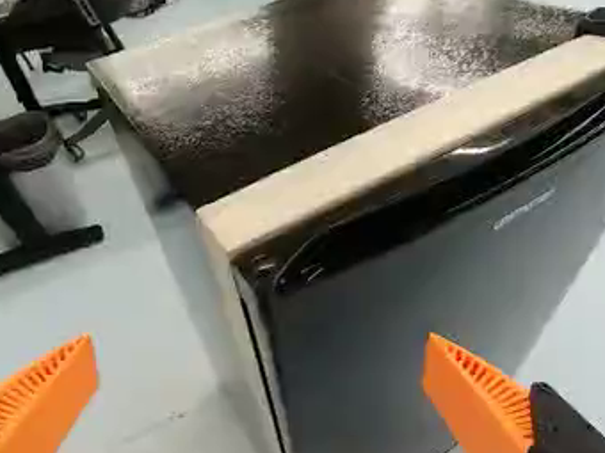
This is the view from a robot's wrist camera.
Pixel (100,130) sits 196.6 cm from the camera.
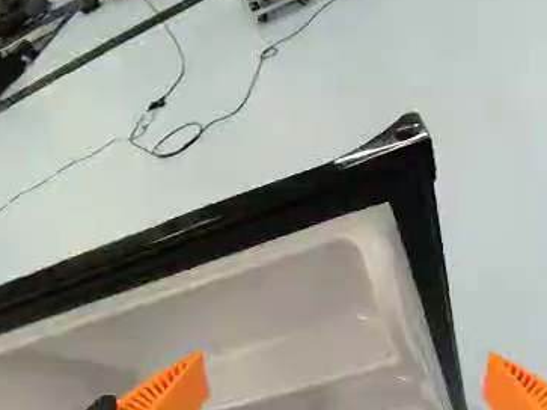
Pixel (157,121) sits 261.1 cm from the camera.
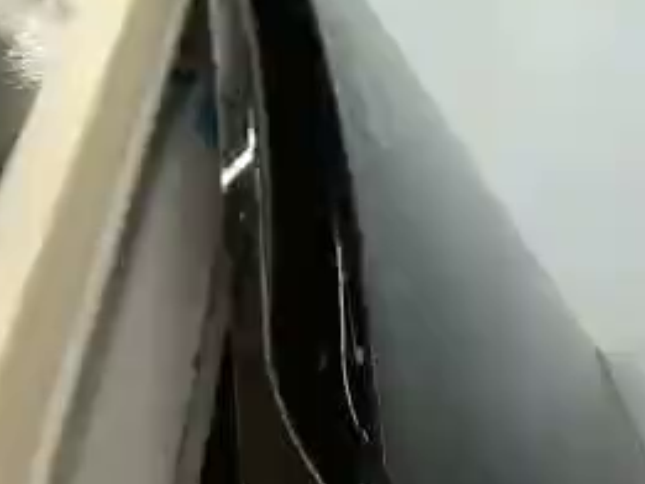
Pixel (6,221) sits 30.3 cm from the camera.
